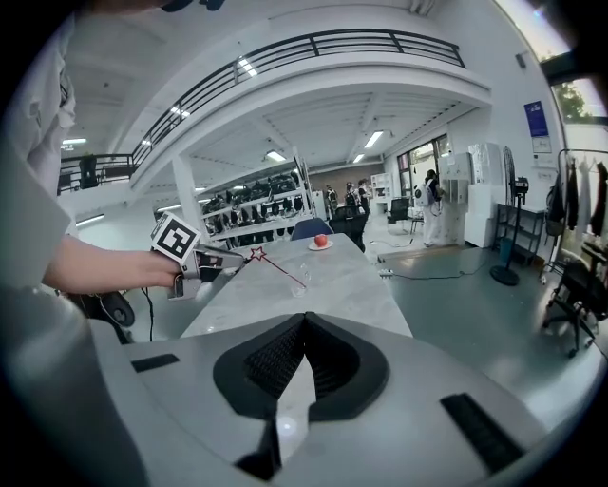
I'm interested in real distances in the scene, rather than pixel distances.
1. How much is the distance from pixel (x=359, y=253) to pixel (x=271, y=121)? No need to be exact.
292 cm.
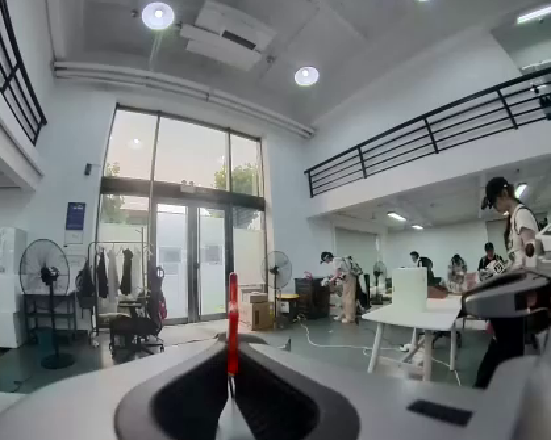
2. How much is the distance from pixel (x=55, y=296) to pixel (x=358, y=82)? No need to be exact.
719 cm.
